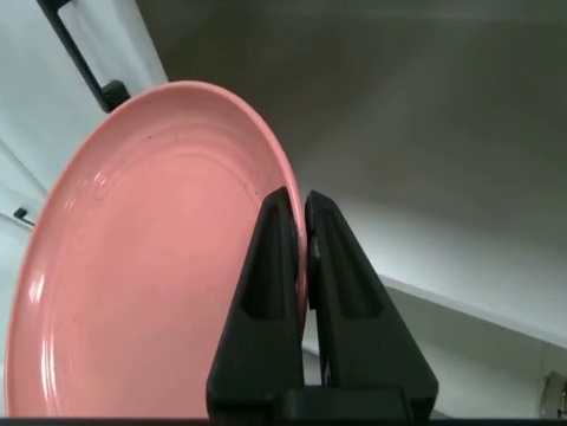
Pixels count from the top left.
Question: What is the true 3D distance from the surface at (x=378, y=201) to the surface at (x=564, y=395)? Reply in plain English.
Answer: Close to 0.273 m.

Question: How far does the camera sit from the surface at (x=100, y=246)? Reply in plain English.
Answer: The depth is 0.176 m.

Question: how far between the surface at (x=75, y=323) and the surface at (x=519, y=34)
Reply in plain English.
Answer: Straight line: 0.620 m.

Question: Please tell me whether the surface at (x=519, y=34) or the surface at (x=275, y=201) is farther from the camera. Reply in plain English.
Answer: I'd go with the surface at (x=519, y=34).

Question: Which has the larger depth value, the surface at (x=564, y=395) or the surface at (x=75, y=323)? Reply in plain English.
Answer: The surface at (x=564, y=395), I'd say.

